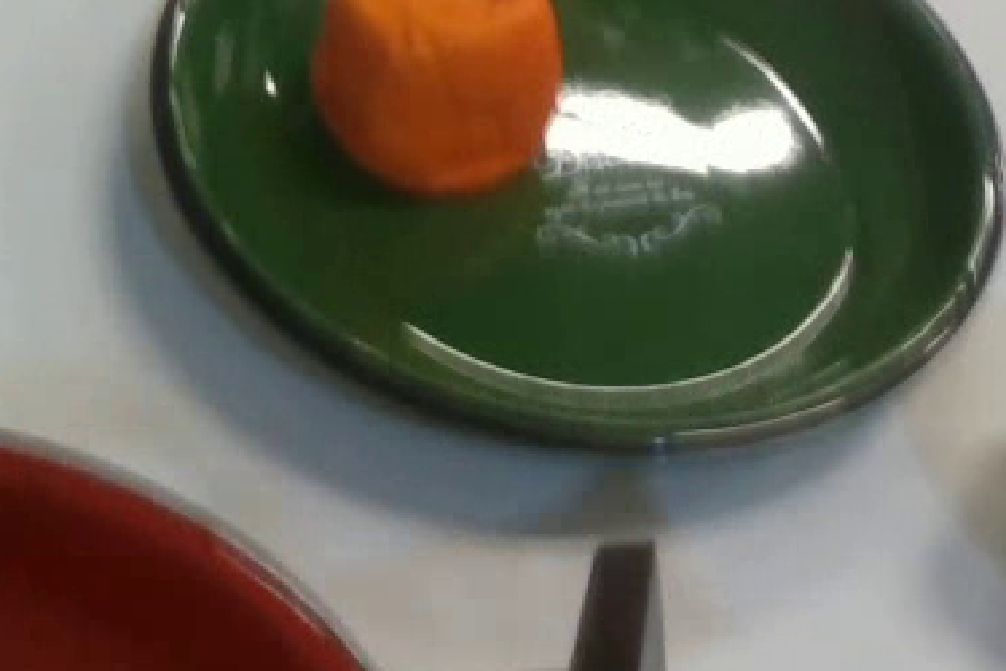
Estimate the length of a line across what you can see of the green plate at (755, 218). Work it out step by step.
Real size ≈ 21.7 cm
Opposite edges: (160, 36), (993, 244)
Size in the image = √((993 - 160)² + (244 - 36)²) = 859 px
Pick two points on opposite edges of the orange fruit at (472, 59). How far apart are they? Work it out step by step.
Real size ≈ 6.3 cm
Opposite edges: (315, 59), (559, 59)
Size in the image = 559 - 315 = 244 px
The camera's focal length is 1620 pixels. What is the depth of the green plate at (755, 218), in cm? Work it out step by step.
Depth = focal length · real size / size in the image = 1620 · 21.7 / 859 = 40.9 cm
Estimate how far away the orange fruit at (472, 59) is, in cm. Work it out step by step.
Depth = focal length · real size / size in the image = 1620 · 6.3 / 244 = 41.8 cm
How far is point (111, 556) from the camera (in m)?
0.316
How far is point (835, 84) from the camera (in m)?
0.487
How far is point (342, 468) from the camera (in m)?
0.375
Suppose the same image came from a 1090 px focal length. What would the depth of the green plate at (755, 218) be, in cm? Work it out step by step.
Depth = focal length · real size / size in the image = 1090 · 21.7 / 859 = 27.5 cm
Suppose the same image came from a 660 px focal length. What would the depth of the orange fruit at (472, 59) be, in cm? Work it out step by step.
Depth = focal length · real size / size in the image = 660 · 6.3 / 244 = 17.0 cm
